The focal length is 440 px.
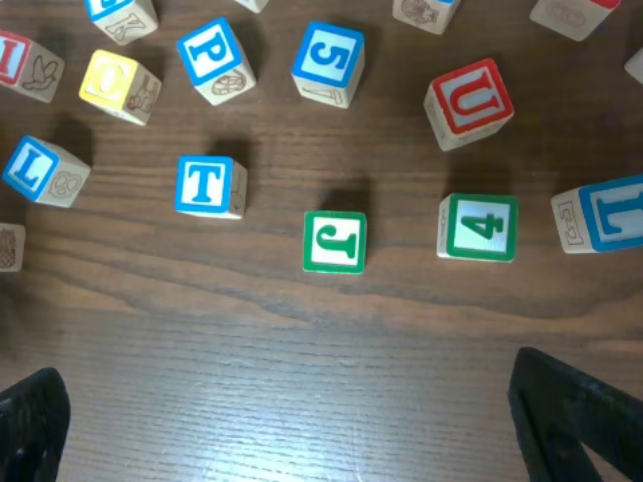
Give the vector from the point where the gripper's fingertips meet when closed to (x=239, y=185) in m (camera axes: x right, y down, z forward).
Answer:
(-0.036, -0.065, 0.140)

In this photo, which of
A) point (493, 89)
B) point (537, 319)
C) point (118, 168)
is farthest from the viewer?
point (118, 168)

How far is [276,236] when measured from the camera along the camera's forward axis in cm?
24.9

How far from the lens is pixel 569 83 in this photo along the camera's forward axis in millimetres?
236

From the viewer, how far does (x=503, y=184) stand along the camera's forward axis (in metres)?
0.237

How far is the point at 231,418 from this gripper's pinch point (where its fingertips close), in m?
0.173

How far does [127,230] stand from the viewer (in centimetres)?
25.9

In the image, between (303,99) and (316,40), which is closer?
(316,40)

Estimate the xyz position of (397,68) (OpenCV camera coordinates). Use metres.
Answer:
(0.041, -0.096, 0.246)

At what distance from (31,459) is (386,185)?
0.203m

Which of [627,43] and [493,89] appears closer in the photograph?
[493,89]

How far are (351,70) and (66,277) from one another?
213 millimetres

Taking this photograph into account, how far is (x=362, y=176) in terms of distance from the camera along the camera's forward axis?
245 millimetres

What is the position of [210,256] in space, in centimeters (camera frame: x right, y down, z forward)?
(-6.6, 0.9, 25.3)

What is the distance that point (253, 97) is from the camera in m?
0.254

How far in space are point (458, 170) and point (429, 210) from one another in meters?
0.026

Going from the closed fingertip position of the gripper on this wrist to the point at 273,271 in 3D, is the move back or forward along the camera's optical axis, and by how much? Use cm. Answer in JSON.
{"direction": "forward", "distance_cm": 15.4}

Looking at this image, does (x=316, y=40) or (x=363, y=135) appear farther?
(x=363, y=135)

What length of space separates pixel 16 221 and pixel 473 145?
28.6cm

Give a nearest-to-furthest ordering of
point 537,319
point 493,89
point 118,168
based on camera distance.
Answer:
1. point 493,89
2. point 537,319
3. point 118,168

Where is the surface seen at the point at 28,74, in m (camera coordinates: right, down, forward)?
(-0.177, -0.101, 0.244)

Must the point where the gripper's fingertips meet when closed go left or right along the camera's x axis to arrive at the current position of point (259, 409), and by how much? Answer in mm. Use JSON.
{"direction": "left", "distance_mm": 26}

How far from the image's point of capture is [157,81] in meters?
0.253

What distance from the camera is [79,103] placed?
0.873ft

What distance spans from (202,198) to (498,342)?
17.1 cm

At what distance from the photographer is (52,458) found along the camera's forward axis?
0.268 feet

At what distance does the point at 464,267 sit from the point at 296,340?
9.9cm
